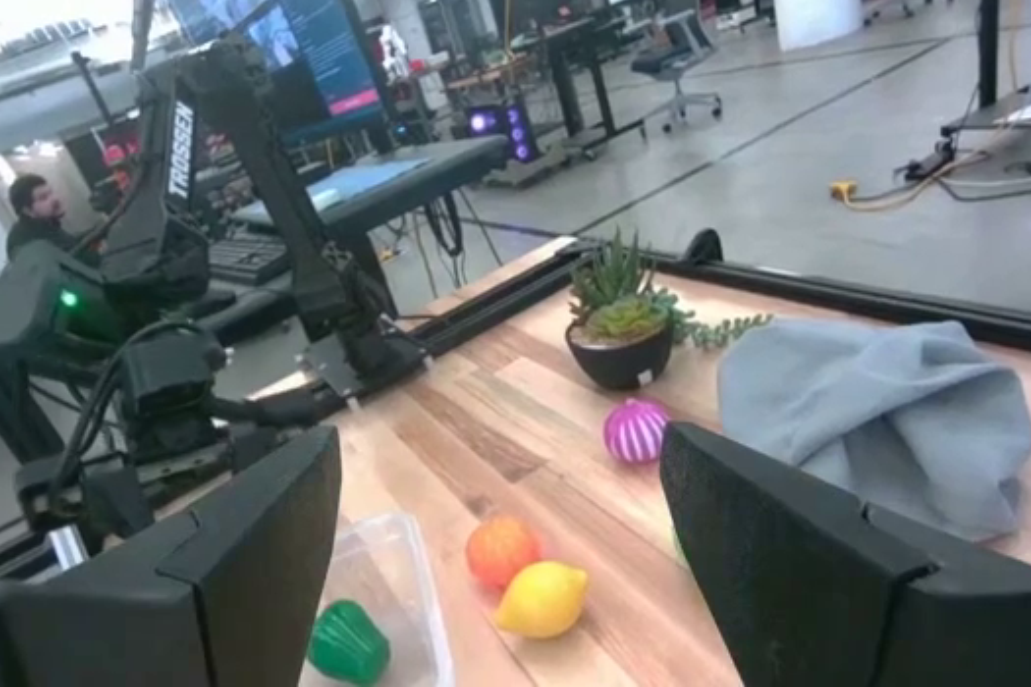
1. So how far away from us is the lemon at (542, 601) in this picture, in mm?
389 mm.
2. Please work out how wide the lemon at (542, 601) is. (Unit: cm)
4.5 cm.
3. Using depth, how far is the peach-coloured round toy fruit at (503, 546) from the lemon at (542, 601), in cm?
5.8 cm.
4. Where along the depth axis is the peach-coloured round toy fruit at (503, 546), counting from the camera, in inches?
17.4 in.
